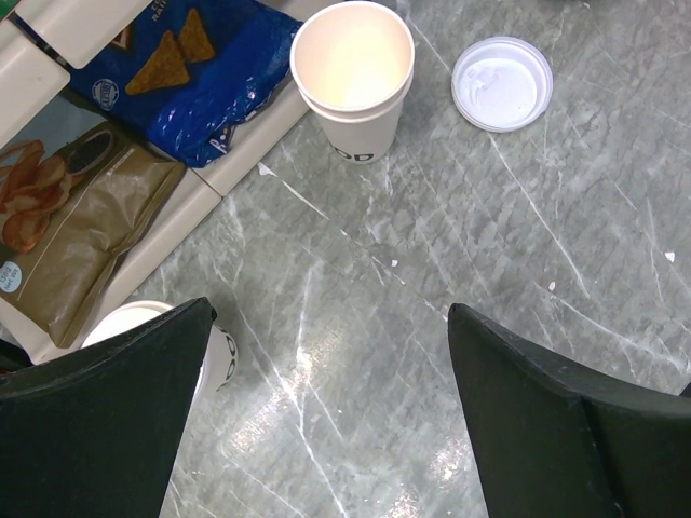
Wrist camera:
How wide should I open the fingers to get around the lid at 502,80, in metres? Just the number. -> 0.092
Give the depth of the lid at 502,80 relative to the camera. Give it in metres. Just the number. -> 0.408
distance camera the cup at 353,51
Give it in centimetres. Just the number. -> 31.0
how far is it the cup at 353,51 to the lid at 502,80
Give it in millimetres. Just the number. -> 178
